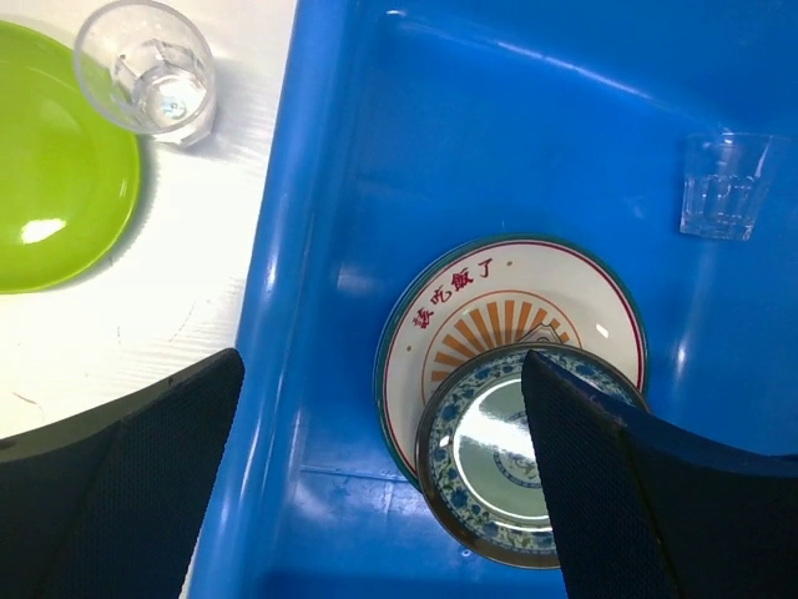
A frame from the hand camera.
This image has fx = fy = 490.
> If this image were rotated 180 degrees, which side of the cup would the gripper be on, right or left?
Left
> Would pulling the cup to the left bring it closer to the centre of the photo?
No
